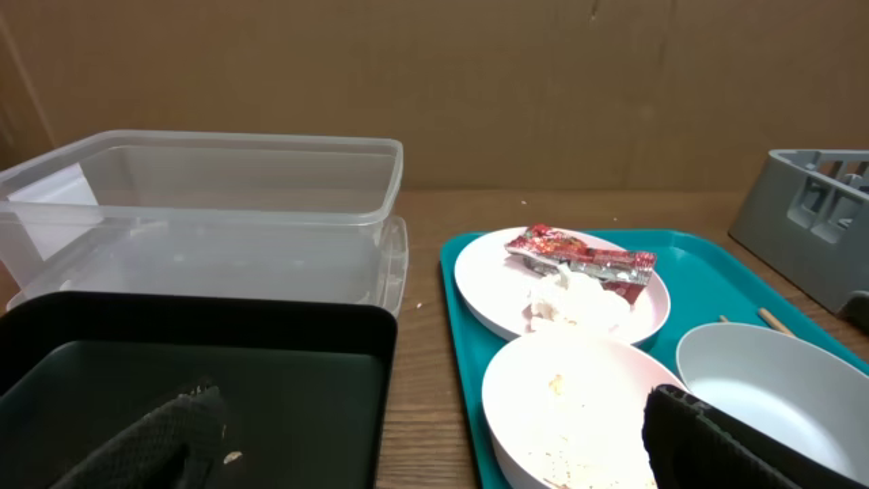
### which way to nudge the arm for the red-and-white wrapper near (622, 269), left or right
right

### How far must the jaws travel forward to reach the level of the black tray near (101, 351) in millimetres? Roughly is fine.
185 mm

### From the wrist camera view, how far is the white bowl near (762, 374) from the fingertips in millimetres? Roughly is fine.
315 mm

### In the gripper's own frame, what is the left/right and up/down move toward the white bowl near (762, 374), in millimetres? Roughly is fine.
right 228 mm, down 142 mm

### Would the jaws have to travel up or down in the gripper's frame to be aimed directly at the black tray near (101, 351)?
down

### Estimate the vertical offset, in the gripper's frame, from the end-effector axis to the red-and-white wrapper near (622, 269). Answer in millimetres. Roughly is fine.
down 111 mm

